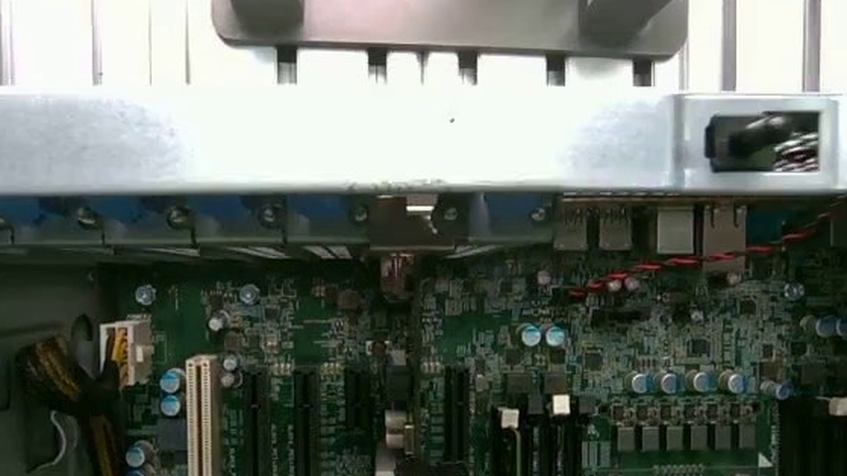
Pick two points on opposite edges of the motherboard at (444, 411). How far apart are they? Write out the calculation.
Physical size ≈ 27.6 cm
Opposite edges: (125, 409), (784, 414)
Size in pixels = sqrt((784 - 125)^2 + (414 - 409)^2) = 659 px
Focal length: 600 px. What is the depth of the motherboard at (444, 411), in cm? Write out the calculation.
Distance = focal length * physical size / size in pixels = 600 * 27.6 / 659 = 25.1 cm
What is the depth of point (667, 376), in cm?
24.2
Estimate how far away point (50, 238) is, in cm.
13.2
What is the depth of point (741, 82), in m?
0.268
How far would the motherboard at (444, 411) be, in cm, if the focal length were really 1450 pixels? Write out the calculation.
Distance = focal length * physical size / size in pixels = 1450 * 27.6 / 659 = 60.7 cm
